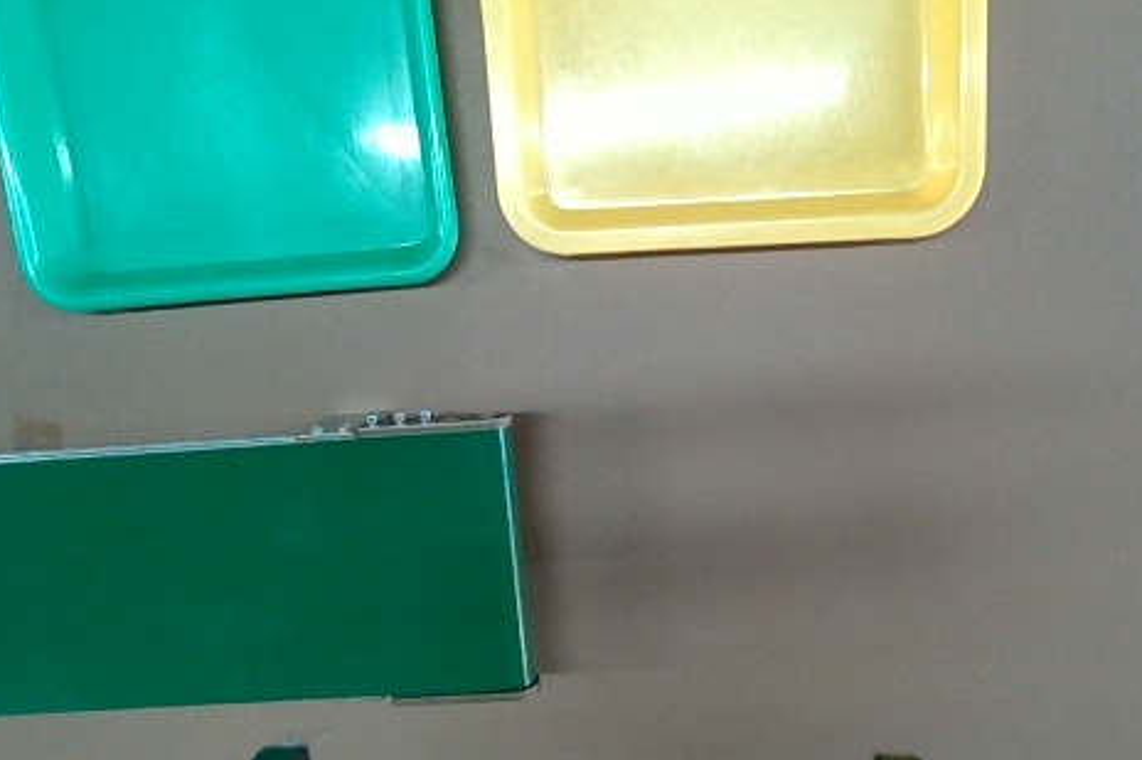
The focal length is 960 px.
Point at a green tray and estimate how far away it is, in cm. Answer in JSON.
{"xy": [200, 11], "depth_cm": 53.1}
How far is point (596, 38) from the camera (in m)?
0.529
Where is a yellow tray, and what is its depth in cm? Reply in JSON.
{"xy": [737, 23], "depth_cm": 52.6}
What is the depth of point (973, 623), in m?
0.592
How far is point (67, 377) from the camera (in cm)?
57.5
